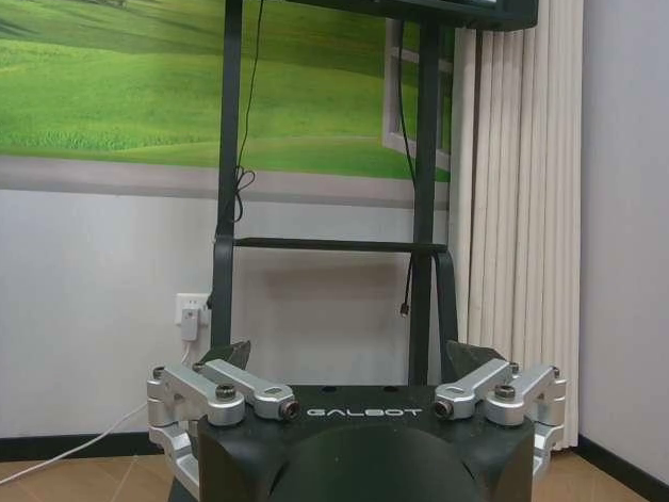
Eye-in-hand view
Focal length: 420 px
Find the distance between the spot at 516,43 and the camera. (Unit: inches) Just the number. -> 44.8
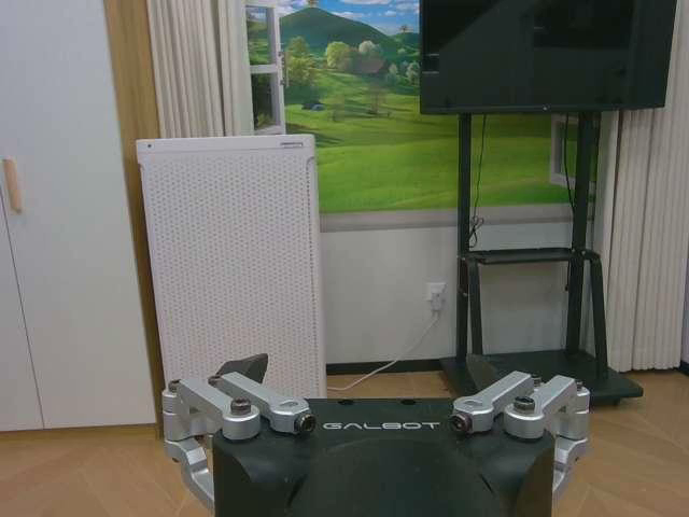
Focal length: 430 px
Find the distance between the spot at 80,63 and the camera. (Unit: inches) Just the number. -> 50.6
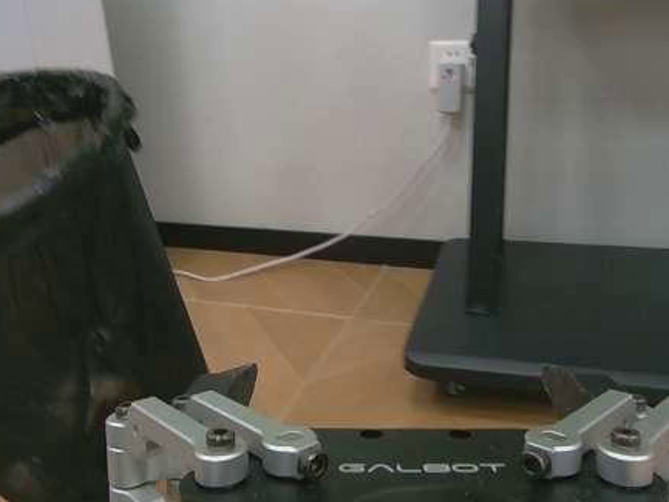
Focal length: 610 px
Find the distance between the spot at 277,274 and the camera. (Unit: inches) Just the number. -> 48.4
